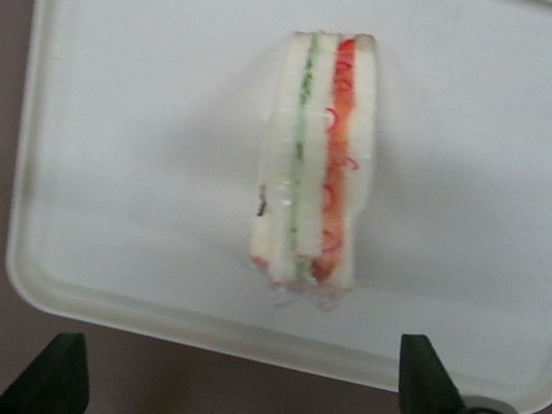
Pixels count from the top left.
I need to line up with the tray at x=534, y=110. How far sideways? Report lengths in m.
=> right: 0.160 m
In the wrist cam view, is the tray at x=534, y=110 up or down from where the gripper points, and by how much? Report lengths in m.
=> up: 0.063 m
Along the gripper's forward direction, how far do the fingertips have left to the tray at x=534, y=110? Report lengths in m.
=> 0.162 m
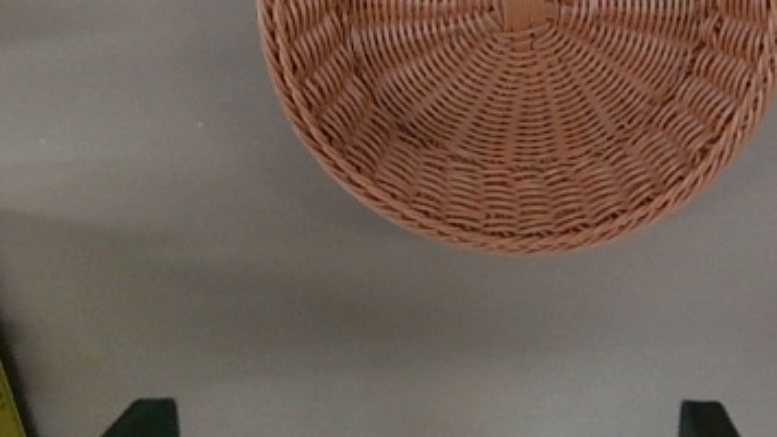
I need to line up with the basket at x=529, y=1. How far sideways? Report lengths in m.
=> right: 0.032 m
In the wrist cam view, is the basket at x=529, y=1 up or down from where the gripper points, and by how much? Report lengths in m.
=> up: 0.078 m
Along the gripper's forward direction, how far do the fingertips have left to the basket at x=529, y=1? Report lengths in m.
=> 0.351 m
